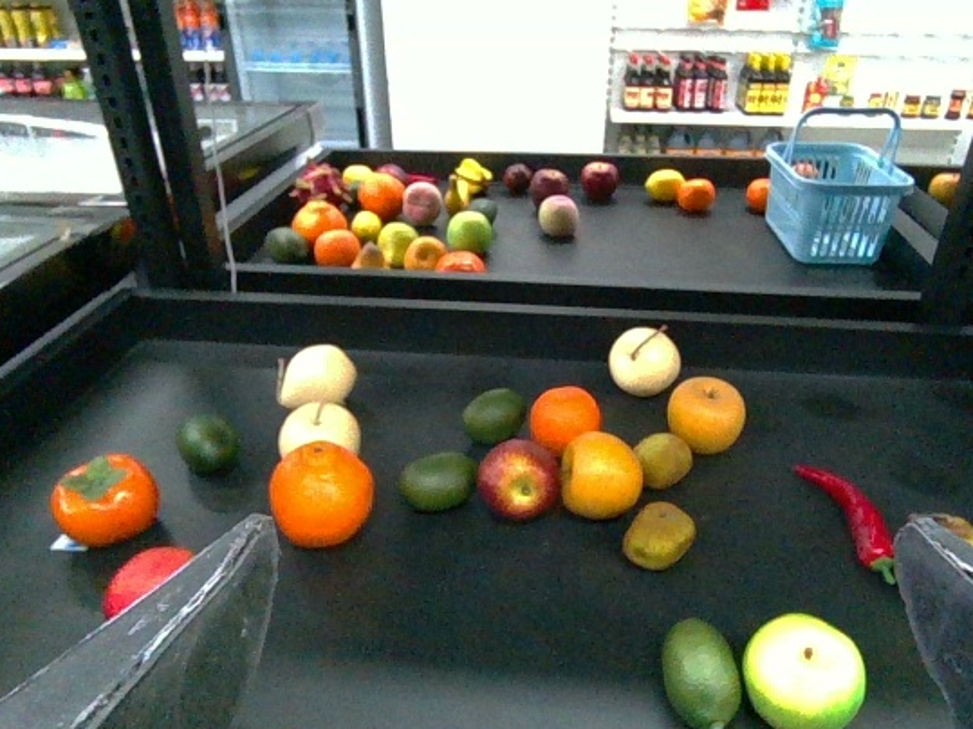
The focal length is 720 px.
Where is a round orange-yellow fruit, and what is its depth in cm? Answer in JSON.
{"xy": [598, 475], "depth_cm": 68.7}
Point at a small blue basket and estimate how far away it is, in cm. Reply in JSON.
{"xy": [827, 203], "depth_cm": 130.7}
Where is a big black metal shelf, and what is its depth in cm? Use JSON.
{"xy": [955, 410], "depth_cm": 89.1}
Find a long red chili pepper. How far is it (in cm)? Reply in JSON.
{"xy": [851, 515], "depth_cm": 70.3}
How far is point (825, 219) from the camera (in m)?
1.325
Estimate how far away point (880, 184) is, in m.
1.279
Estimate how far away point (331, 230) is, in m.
1.317
